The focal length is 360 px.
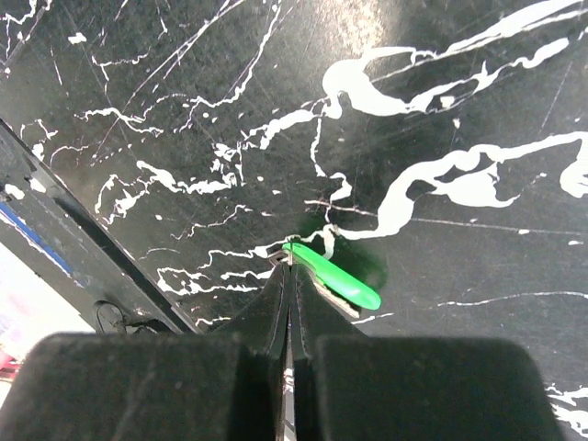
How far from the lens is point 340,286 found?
0.153 meters

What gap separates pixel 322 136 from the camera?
0.123m

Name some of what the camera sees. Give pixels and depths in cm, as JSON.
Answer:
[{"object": "light green key", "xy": [334, 277], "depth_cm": 15.2}]

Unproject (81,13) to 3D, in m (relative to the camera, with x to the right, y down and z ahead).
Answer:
(-0.077, -0.076, 0.129)

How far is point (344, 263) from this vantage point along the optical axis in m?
0.158

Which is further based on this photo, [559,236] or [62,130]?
[62,130]

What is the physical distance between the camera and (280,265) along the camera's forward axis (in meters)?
0.140

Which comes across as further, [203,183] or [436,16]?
[203,183]

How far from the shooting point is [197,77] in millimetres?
127

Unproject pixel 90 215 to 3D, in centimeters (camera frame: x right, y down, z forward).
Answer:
(-12.4, -0.5, 21.7)

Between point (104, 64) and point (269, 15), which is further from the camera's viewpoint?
point (104, 64)

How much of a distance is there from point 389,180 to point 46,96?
0.159 m

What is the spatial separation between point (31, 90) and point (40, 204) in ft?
0.340

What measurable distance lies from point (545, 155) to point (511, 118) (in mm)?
15

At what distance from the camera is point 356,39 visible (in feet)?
0.327

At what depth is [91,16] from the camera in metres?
0.128

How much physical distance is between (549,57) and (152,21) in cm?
11.8

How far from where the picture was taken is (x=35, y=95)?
0.167 metres
